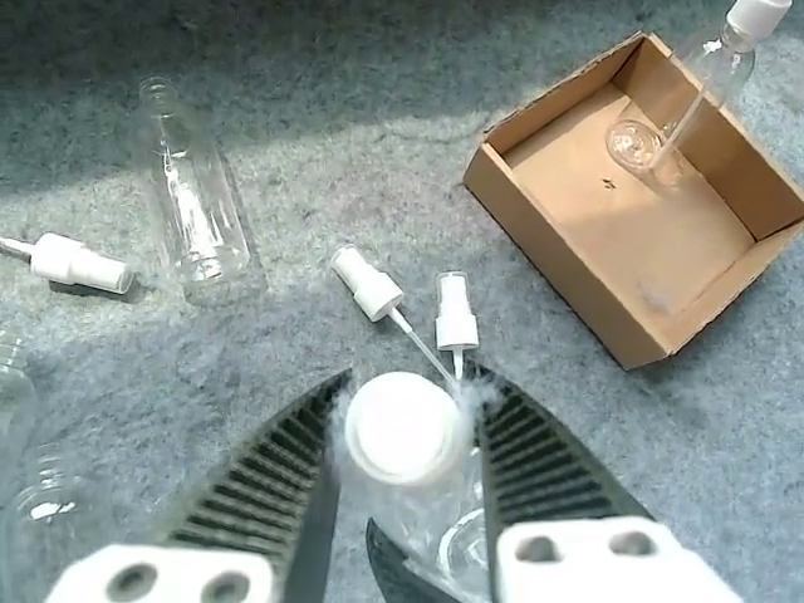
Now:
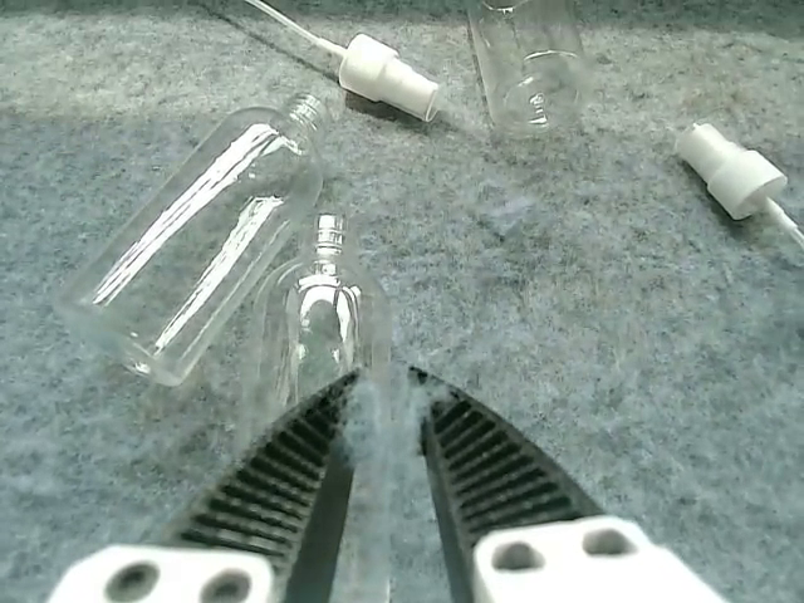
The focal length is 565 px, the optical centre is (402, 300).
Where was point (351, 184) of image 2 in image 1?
[69, 370]
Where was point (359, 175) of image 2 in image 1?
[75, 359]
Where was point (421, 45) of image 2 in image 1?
[110, 204]
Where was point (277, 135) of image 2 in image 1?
out of view
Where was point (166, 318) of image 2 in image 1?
out of view
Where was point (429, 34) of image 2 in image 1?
[115, 189]
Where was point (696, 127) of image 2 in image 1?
[343, 252]
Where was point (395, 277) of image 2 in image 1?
[120, 444]
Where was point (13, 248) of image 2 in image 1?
out of view
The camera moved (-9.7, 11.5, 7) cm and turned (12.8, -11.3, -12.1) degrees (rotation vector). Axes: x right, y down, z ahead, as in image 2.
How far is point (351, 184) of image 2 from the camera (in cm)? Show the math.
Same point in image 1: (69, 370)
Lens distortion: small
With the camera's turn undone = (69, 370) rotated by (-12.8, 11.3, 12.1) degrees = (176, 432)
Parallax in y = 432 - 184 = 248 px
Pixels from centre = 432 - 300 = 132 px
Depth = (focal length × move down - pixels from centre × move ahead) / parallax = (565 × 11.5 - 132 × 7) / 248 = (6497.5 - 924) / 248 = 5573.5 / 248 = 22.5 cm
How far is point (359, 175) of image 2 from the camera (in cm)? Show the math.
Same point in image 1: (75, 359)
Lens distortion: small
With the camera's turn undone = (75, 359) rotated by (-12.8, 11.3, 12.1) degrees = (184, 423)
Parallax in y = 423 - 175 = 248 px
Pixels from centre = 423 - 300 = 123 px
Depth = (focal length × move down - pixels from centre × move ahead) / parallax = (565 × 11.5 - 123 × 7) / 248 = (6497.5 - 861) / 248 = 5636.5 / 248 = 22.7 cm
